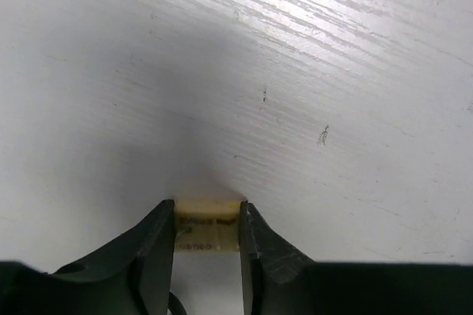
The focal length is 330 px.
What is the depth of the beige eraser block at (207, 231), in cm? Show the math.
True size ≈ 2.3 cm
Endpoints: (207, 199), (207, 251)
Apparent size = 251 - 199 = 52 px
Distance from the camera = focal length × true size / apparent size = 330 × 2.3 / 52 = 14.6 cm
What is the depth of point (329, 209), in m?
0.15
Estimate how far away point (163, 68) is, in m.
0.13
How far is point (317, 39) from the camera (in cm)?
12.3
